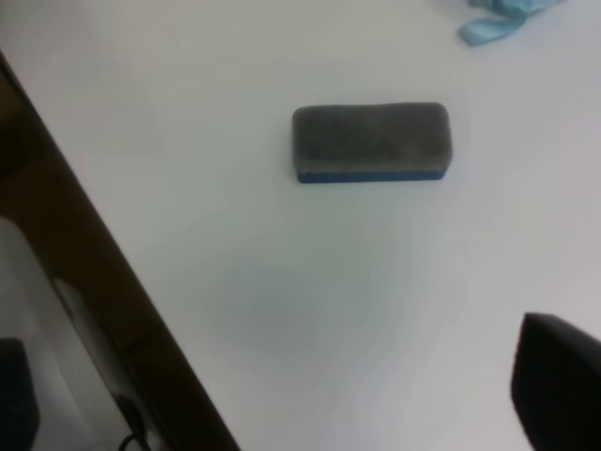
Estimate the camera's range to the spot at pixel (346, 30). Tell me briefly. Roughly 470mm.
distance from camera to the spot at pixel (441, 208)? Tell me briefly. About 395mm from the camera.
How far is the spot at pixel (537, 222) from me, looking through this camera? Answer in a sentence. Its depth is about 389mm.
